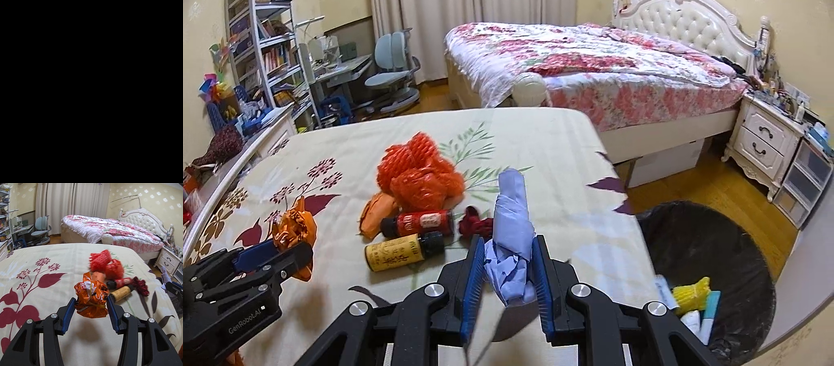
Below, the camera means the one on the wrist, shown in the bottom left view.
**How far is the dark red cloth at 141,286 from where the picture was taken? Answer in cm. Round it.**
approx. 20 cm

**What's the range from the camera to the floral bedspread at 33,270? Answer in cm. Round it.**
approx. 23 cm

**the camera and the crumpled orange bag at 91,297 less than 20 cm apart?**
yes

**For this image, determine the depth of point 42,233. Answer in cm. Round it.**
approx. 172 cm

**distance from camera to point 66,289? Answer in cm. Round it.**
approx. 19 cm

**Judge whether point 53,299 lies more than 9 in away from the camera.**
no

